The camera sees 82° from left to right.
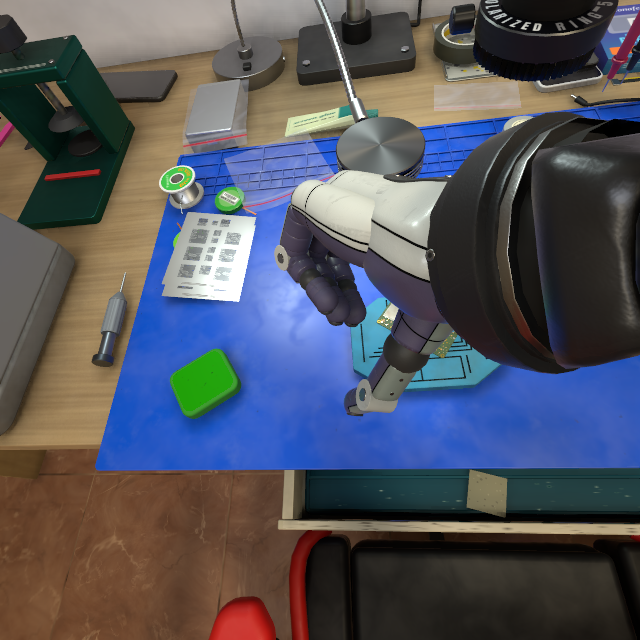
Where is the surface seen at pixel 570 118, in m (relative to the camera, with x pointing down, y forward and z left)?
(-0.049, 0.090, -0.061)

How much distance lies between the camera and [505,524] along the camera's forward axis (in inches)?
12.33

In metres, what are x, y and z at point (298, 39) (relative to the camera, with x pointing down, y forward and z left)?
(-0.434, 0.572, 0.033)

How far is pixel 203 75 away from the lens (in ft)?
1.95

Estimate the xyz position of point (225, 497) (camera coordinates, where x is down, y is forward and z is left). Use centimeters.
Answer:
(48.1, 100.2, 25.6)

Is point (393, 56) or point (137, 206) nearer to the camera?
point (137, 206)

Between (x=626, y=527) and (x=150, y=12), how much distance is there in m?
0.88

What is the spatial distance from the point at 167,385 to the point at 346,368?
0.553ft

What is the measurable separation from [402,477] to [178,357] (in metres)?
0.25

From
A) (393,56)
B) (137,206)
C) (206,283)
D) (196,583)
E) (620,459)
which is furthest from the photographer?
(196,583)

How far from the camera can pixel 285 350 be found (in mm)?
347

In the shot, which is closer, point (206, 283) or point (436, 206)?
point (436, 206)

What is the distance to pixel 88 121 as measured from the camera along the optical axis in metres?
0.47

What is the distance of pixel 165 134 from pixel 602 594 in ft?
2.74

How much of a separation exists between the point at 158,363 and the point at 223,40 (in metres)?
0.57

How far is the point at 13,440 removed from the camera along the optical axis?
34.5 cm

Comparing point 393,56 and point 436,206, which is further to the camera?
point 393,56

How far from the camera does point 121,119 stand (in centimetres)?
51.9

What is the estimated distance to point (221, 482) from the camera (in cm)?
102.1

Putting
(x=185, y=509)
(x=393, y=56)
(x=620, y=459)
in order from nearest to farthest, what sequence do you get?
(x=620, y=459)
(x=393, y=56)
(x=185, y=509)

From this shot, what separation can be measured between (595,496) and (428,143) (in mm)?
411

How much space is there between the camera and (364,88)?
1.710ft

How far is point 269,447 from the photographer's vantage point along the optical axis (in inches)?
12.11
